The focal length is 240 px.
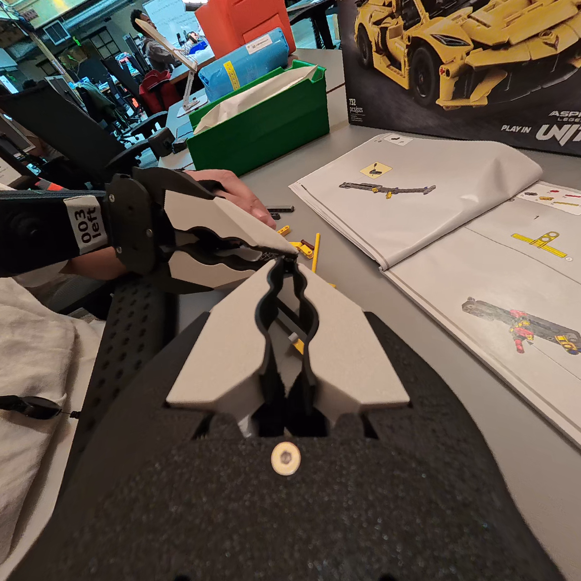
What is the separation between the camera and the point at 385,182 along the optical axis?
1.108 feet

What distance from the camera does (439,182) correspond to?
0.284 meters

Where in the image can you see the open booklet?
(440, 220)

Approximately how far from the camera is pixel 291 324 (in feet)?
0.802

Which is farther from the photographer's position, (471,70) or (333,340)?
(471,70)

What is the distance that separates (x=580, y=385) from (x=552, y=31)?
1.033ft

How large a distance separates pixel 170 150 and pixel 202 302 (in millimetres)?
753

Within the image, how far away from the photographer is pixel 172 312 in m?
0.318

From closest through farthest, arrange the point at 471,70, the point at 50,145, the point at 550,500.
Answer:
the point at 550,500
the point at 471,70
the point at 50,145

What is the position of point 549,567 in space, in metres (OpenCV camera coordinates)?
(0.043, 0.045, 0.040)

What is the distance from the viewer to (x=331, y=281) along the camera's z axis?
271 millimetres

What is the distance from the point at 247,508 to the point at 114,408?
43 mm

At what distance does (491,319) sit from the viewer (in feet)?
0.624

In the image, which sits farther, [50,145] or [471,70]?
[50,145]

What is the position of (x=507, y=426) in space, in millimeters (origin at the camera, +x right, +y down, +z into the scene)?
(137, 86, 154)

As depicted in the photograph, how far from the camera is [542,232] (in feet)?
0.716

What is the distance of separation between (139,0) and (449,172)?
7074mm

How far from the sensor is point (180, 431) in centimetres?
5.8
